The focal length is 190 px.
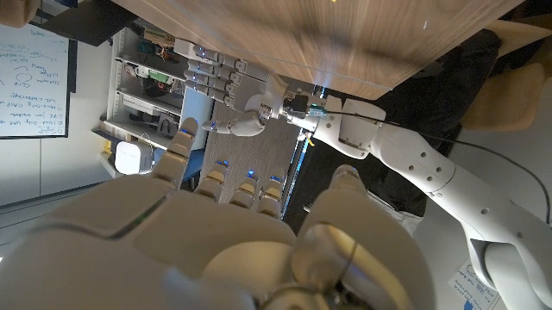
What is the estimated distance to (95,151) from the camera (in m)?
2.074

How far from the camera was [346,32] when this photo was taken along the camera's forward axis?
26.7cm

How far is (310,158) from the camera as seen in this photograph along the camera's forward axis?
1.869 meters

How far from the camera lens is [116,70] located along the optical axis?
6.305 ft

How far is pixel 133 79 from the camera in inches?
81.61

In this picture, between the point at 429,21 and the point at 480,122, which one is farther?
the point at 480,122

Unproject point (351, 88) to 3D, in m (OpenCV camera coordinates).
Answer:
(0.238, -0.199, 0.574)

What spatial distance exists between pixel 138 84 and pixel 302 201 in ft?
7.003

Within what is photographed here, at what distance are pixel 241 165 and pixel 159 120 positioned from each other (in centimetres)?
111.3

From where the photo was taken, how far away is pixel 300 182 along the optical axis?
1.935 metres

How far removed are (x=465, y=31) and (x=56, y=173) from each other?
279.2 centimetres

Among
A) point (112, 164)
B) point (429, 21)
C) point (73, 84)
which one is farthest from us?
point (112, 164)

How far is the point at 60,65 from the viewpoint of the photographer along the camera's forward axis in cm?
150.3

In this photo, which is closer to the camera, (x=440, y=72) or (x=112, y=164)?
(x=440, y=72)

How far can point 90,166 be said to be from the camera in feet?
6.812

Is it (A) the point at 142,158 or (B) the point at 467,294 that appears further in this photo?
(A) the point at 142,158

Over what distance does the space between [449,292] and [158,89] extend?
2.750 metres

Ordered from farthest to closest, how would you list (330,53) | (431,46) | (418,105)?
(418,105) → (330,53) → (431,46)

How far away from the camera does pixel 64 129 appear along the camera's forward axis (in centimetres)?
161.1

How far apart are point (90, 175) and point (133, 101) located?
3.012 ft

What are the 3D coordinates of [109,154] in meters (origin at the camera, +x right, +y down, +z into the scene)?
(-1.810, -0.052, 2.122)

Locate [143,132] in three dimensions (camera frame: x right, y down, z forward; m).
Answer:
(-1.311, -0.259, 1.949)

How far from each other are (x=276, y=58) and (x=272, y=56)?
0.013m
